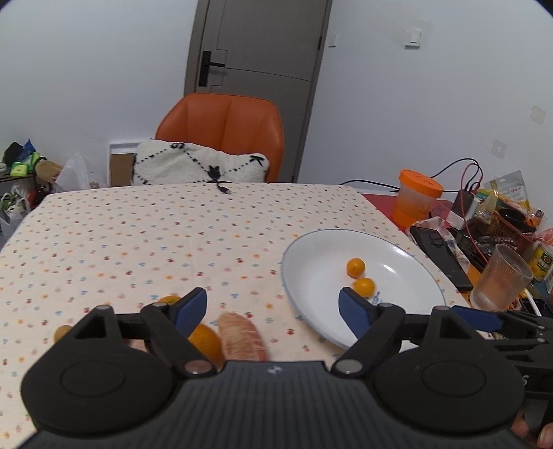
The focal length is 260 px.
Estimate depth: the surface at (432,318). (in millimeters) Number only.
82

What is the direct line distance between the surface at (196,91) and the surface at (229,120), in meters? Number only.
0.754

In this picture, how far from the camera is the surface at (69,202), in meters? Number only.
0.368

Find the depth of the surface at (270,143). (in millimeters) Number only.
846

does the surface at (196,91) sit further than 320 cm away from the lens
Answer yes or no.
No

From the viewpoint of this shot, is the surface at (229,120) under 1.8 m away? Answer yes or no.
Yes

